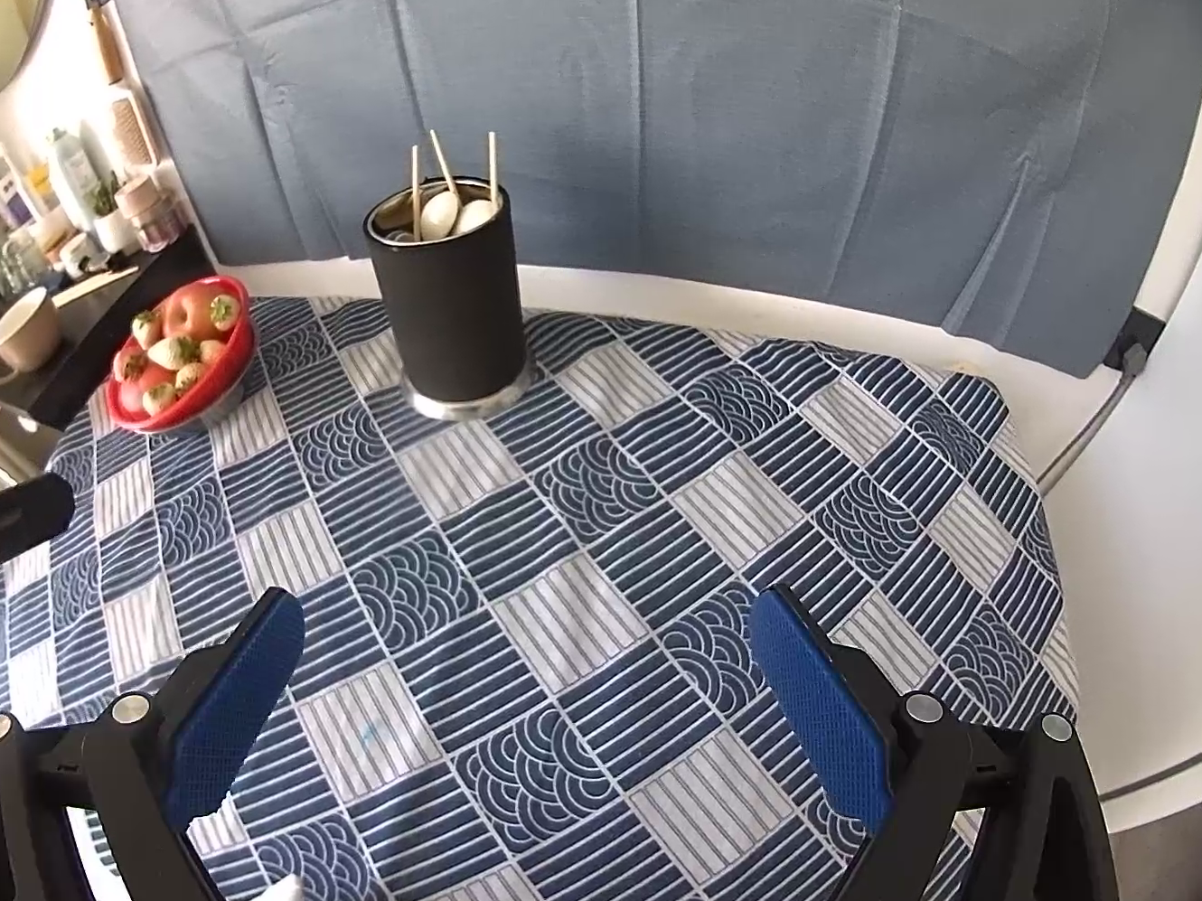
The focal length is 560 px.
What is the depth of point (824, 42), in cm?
29.9
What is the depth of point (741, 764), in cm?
26.3
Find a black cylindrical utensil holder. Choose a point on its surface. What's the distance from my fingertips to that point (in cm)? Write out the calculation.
Where the fingertips would meet: at (524, 588), depth ~ 12.9 cm
Black cylindrical utensil holder: at (454, 301), depth ~ 37.2 cm
Forward = object depth - fingertip depth = 37.2 - 12.9 = 24.3 cm
Right of the fingertips ~ -4.6 cm
Down from the fingertips ~ -12.8 cm
Straight-line distance = sqrt(forward**2 + right**2 + down**2) = sqrt(24.3**2 + (-4.6)**2 + (-12.8)**2) = 27.8 cm
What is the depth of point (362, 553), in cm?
37.9
